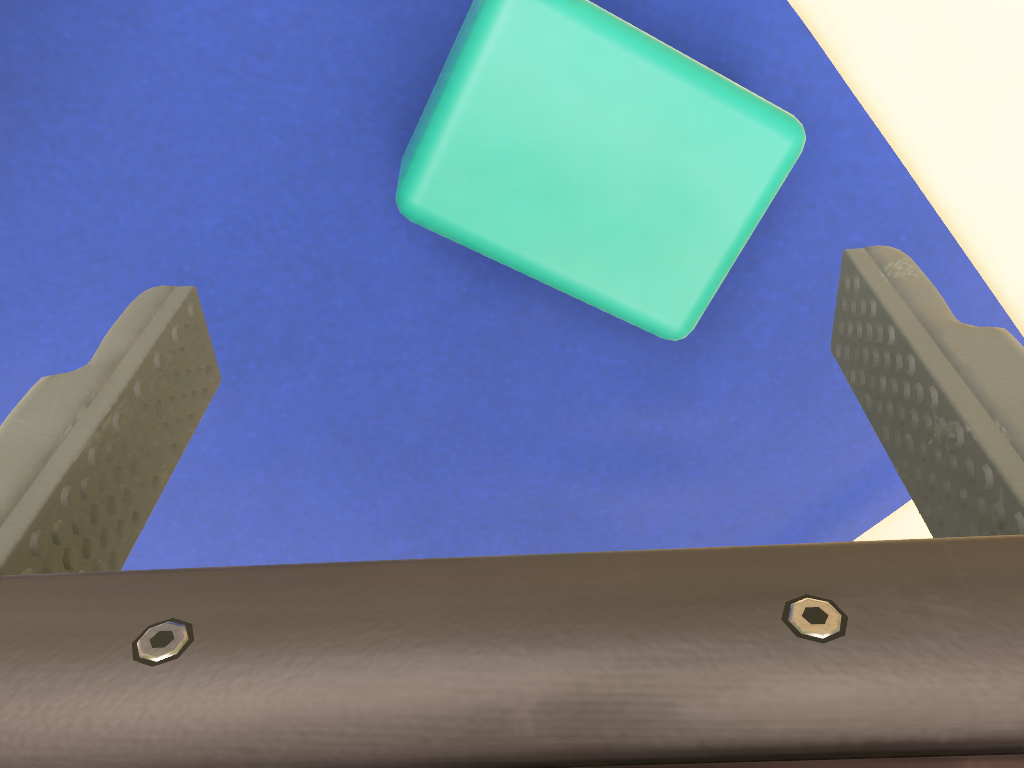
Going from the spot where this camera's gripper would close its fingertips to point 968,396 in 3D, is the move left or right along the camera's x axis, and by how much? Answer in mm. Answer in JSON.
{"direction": "right", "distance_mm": 56}

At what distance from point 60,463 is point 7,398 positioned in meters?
0.17

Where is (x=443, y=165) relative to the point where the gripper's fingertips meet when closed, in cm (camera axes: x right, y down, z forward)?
(-1.6, -3.6, 4.0)

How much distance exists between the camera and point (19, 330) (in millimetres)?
257

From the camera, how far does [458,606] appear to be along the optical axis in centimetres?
7.4

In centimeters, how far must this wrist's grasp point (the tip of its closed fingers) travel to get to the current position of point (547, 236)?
5.3

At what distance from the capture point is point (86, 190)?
9.60 inches

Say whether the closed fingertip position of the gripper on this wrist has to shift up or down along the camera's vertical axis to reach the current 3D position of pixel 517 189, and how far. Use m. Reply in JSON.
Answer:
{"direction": "up", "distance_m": 0.032}

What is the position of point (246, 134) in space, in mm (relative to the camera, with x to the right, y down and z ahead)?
(-69, -65, 241)

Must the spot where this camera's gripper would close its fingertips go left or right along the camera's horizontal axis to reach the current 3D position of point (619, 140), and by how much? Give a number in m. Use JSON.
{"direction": "right", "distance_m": 0.023}

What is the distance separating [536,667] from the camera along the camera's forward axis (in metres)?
0.07

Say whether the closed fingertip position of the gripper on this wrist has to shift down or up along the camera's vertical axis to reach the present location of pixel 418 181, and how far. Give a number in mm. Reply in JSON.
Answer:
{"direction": "up", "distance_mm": 33}

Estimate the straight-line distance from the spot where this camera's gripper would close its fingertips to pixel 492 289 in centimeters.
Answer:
10.1

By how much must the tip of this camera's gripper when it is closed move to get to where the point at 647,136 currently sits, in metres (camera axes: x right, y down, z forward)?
(0.029, -0.043, 0.040)

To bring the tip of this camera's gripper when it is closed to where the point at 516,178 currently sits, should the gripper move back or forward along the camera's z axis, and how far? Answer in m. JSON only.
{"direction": "forward", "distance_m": 0.042}

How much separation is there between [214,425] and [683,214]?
15.2 cm

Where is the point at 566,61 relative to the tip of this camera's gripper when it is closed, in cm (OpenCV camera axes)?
(1.1, -5.7, 3.3)

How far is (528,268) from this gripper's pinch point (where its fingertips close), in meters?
0.05

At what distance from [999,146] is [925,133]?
0.02 m

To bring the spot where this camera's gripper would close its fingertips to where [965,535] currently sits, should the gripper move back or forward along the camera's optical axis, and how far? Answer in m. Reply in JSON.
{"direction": "back", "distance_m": 0.052}
